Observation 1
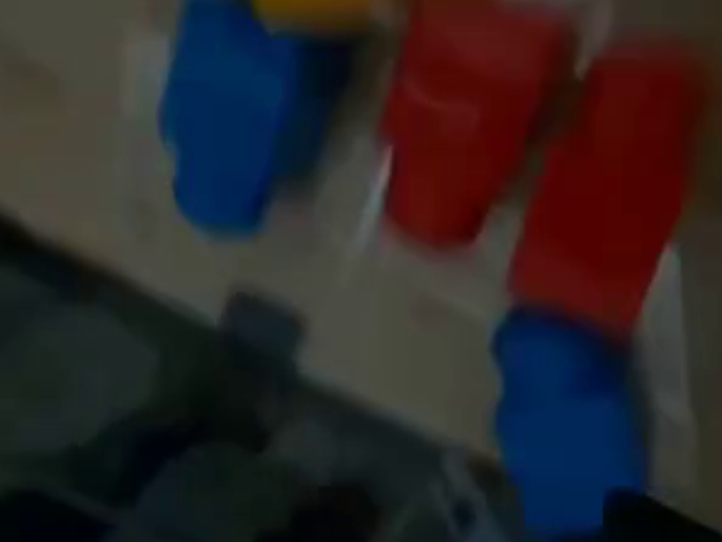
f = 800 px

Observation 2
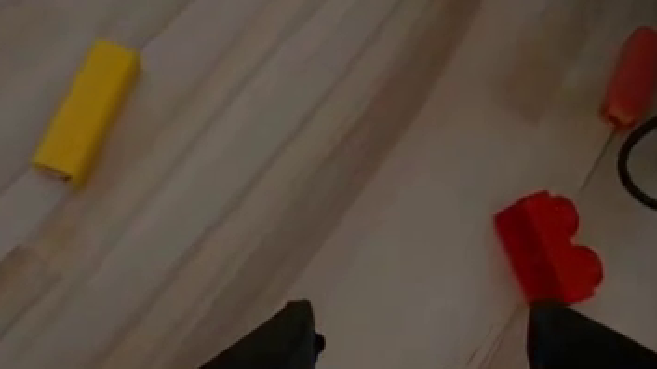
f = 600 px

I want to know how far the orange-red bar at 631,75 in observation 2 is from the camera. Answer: Its depth is about 0.402 meters.
